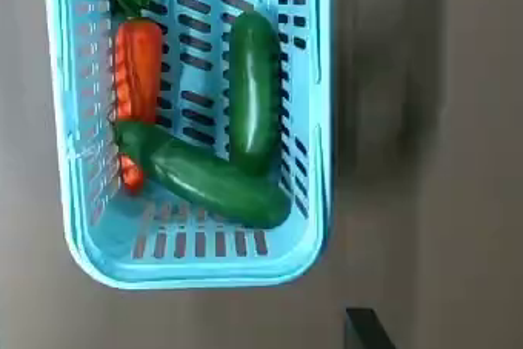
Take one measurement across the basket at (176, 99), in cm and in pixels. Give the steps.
Real span ≈ 19.8 cm
Endpoints: (54, 103), (329, 95)
Span in the image = √((329 - 54)² + (103 - 95)²) = 275 px
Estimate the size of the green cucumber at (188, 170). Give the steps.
Real span ≈ 16.5 cm
Endpoints: (115, 135), (285, 218)
Span in the image = √((285 - 115)² + (218 - 135)²) = 189 px
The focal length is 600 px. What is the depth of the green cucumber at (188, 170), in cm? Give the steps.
Depth = focal length × real span / span in the image = 600 × 16.5 / 189 = 52.4 cm
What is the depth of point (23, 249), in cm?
60.9
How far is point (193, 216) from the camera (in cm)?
54.4
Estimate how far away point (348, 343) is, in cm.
13.4
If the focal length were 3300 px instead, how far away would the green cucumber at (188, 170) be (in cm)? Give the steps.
Depth = focal length × real span / span in the image = 3300 × 16.5 / 189 = 288.1 cm
